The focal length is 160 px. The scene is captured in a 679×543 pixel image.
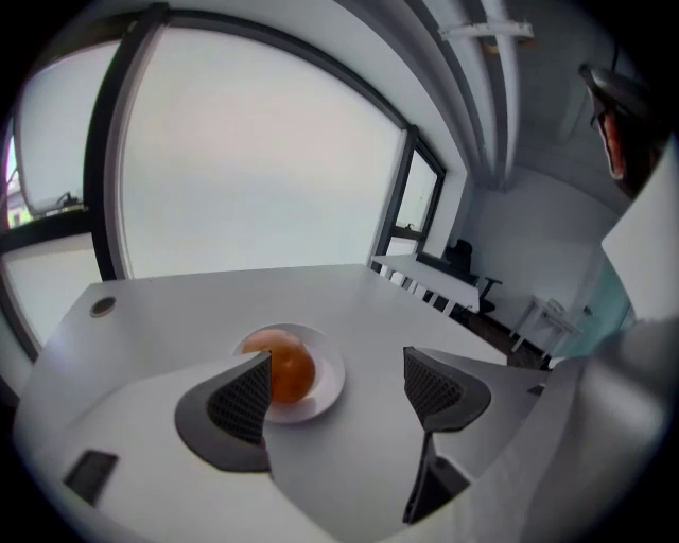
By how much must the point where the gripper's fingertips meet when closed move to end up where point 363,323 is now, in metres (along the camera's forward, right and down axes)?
(0.230, 0.046, 0.061)

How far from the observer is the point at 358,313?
37.2cm

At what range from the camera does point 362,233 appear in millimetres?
1212

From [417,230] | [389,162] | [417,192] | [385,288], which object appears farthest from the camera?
[417,230]

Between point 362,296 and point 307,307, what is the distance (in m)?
0.166

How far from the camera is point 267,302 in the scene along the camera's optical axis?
0.332 metres

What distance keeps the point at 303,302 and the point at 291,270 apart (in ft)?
0.538

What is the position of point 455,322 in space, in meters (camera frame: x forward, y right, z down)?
(0.409, 0.351, 0.153)

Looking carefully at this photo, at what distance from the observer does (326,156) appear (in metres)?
0.750

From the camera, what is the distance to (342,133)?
28.87 inches

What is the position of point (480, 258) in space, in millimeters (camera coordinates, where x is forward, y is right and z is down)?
(1993, 2169, -216)

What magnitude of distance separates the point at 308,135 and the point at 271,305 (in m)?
0.808

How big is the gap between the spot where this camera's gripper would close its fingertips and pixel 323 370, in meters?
0.124

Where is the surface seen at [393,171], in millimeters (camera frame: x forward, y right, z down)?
(1105, 427, -796)

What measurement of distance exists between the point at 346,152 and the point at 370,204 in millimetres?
420

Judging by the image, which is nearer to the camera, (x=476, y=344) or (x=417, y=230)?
(x=476, y=344)

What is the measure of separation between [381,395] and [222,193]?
0.817 m

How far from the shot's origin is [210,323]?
23.5 centimetres

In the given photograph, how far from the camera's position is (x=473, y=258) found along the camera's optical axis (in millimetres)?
2064

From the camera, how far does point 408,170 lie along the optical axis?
1.071 meters

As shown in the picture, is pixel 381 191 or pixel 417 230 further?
pixel 417 230

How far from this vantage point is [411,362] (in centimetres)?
7.4

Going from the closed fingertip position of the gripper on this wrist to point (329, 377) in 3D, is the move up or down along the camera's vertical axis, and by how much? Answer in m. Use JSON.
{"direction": "down", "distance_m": 0.084}

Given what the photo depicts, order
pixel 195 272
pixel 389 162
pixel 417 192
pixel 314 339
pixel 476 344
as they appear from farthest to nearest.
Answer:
1. pixel 417 192
2. pixel 389 162
3. pixel 195 272
4. pixel 476 344
5. pixel 314 339

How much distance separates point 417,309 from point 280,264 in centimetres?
72.9

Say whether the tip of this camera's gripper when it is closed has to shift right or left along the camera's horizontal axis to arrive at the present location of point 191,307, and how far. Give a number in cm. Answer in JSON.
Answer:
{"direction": "left", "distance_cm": 30.2}

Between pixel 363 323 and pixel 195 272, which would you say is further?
pixel 195 272
